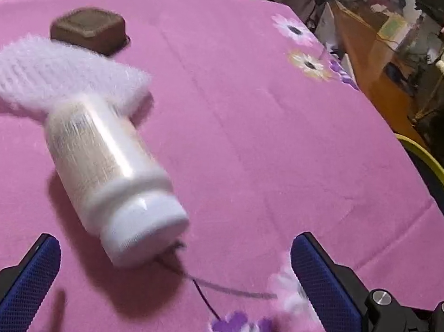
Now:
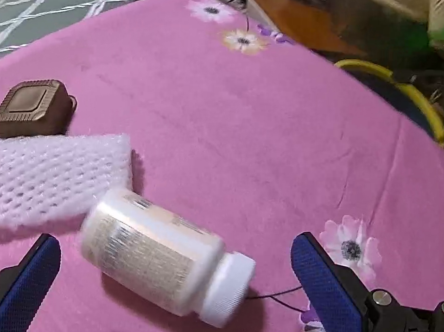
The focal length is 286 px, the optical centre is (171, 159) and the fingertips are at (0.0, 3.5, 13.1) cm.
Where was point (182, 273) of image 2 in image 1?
[104, 175]
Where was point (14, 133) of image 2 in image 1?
[62, 39]
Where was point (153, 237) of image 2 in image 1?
[103, 136]
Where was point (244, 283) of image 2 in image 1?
[155, 223]
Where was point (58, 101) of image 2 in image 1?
[112, 32]
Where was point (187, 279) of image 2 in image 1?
[105, 184]
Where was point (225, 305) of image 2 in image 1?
[124, 234]
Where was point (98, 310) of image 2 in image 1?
[27, 196]
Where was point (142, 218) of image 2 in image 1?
[107, 120]
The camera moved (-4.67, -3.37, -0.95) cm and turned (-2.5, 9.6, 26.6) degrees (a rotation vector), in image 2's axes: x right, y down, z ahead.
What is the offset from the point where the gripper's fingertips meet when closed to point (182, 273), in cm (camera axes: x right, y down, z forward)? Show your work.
In image 1: (104, 175)
Lens distortion: small
Corrected for the turn = (104, 175) rotated by (2.5, -9.6, -26.6) degrees = (65, 204)
Parallax in x = 65 − 182 = -117 px
Pixels from centre = 65 − 171 = -106 px
Depth = (focal length × move right − pixels from centre × move ahead) / parallax = (286 × (-4.67) − (-106) × (-0.95)) / (-117) = (-1335.62 − 100.7) / (-117) = -1436.32 / (-117) = 12.3 cm
Right of the camera ≈ 0.5 cm
Down from the camera ≈ 5.2 cm
From the fingertips = (right, down, depth) − fingertips = (0.5, 5.2, 12.3) − (0.0, 3.5, 13.1) = (0.5, 1.7, -0.8) cm
Between the fingers? maybe
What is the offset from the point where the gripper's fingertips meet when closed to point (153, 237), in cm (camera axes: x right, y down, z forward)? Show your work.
In image 1: (103, 136)
Lens distortion: small
Corrected for the turn = (103, 136) rotated by (2.5, -9.6, -26.6) degrees = (45, 168)
Parallax in x = 45 − 153 = -108 px
Pixels from centre = 45 − 171 = -126 px
Depth = (focal length × move right − pixels from centre × move ahead) / parallax = (286 × (-4.67) − (-126) × (-0.95)) / (-108) = (-1335.62 − 119.7) / (-108) = -1455.32 / (-108) = 13.5 cm
Right of the camera = (x − centre x) × depth / focal length = (153 − 171) × 13.5 / 286 = -0.8 cm
Down from the camera = (y − centre y) × depth / focal length = (237 − 159) × 13.5 / 286 = 3.7 cm
From the fingertips = (right, down, depth) − fingertips = (-0.8, 3.7, 13.5) − (0.0, 3.5, 13.1) = (-0.8, 0.2, 0.4) cm
Between the fingers? yes
